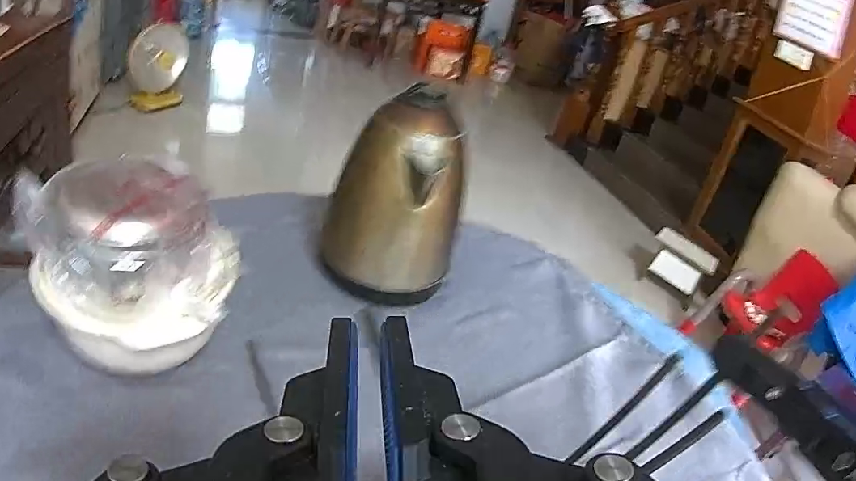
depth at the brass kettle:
491 mm.
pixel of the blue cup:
No blue cup in this image.
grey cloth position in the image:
[523, 321]
